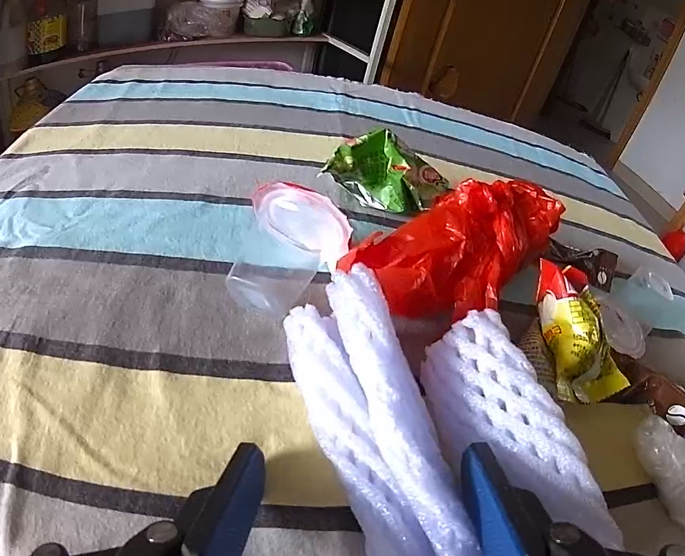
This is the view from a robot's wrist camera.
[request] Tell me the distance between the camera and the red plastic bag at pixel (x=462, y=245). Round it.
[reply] 16 cm
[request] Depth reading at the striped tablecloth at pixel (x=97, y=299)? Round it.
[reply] 15 cm
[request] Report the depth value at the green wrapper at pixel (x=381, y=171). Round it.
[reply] 21 cm
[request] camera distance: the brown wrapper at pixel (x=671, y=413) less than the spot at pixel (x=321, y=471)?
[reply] No
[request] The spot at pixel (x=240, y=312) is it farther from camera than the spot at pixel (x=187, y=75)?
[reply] No
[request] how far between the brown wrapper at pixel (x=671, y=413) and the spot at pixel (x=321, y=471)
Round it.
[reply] 17 cm
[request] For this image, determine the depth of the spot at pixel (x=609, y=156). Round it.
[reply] 226 cm
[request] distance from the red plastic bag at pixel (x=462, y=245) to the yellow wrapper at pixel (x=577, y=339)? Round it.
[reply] 6 cm
